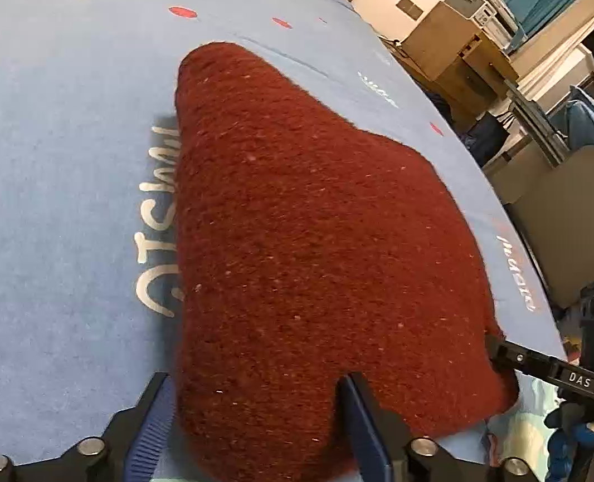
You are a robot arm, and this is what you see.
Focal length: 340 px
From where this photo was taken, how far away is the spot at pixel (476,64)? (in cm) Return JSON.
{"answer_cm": 145.9}
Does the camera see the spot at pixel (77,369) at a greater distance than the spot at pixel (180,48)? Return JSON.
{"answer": false}
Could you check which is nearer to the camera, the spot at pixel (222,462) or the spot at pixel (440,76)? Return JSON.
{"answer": "spot at pixel (222,462)"}
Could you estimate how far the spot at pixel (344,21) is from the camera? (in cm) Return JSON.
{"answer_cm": 100.5}
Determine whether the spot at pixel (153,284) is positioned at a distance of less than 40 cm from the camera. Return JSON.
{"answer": true}
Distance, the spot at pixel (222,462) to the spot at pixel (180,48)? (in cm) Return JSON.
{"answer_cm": 43.2}
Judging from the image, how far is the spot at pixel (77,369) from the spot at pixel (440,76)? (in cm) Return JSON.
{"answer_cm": 193.8}
